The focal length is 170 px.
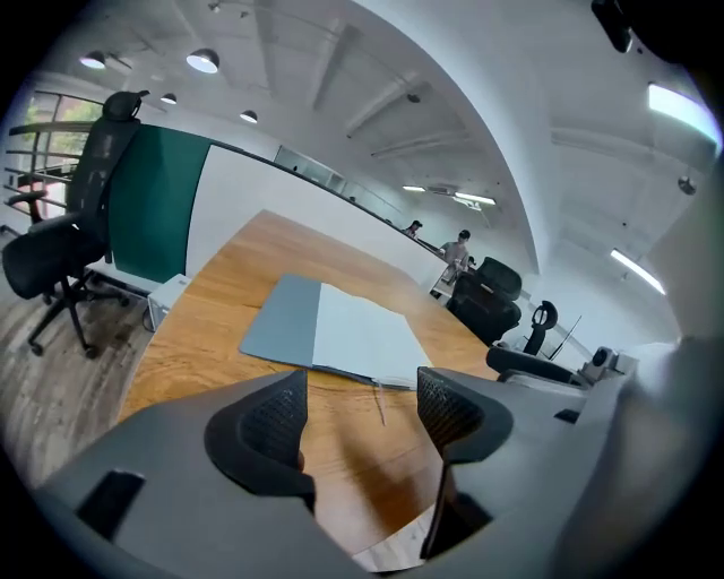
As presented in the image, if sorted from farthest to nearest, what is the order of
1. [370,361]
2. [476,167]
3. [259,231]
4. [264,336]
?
[476,167], [259,231], [370,361], [264,336]

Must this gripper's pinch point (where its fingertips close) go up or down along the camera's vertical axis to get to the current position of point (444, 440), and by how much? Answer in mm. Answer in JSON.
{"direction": "down", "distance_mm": 18}

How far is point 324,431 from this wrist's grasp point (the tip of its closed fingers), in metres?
0.09

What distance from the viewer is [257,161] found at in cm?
62.6

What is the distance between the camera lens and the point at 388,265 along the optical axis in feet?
3.67

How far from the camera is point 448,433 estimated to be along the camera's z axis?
5.8 centimetres

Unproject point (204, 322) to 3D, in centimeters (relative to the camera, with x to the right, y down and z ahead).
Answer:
(-17.8, 3.9, 15.4)

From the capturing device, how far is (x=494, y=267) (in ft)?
3.15

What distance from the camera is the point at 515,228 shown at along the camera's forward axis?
11.906ft

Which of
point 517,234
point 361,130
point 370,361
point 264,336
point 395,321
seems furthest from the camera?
point 361,130

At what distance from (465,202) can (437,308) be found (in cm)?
471.4

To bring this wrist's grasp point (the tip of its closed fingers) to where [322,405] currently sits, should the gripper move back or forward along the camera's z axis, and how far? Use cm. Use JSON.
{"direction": "forward", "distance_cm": 4.4}

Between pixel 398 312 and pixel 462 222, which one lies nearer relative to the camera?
pixel 398 312

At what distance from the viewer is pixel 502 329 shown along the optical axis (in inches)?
35.56

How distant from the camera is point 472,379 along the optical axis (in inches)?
2.52

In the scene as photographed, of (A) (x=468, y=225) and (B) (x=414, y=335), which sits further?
(A) (x=468, y=225)

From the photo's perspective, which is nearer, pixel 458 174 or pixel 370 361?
pixel 370 361

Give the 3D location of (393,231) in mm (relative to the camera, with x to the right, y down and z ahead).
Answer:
(209, -376, 1077)

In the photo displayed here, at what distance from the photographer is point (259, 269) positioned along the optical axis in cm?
30.6

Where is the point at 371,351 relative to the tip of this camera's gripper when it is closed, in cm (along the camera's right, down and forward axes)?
(0.8, 4.3, 14.6)

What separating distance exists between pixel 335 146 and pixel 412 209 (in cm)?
367.8

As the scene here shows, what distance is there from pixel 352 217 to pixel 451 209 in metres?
5.68

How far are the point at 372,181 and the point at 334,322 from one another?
275.92 inches

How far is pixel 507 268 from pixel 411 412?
3.729 ft

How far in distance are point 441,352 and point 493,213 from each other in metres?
5.65

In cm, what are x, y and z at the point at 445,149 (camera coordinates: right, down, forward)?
(209.8, -347.7, 333.7)

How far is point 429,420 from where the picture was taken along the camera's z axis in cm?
7.4
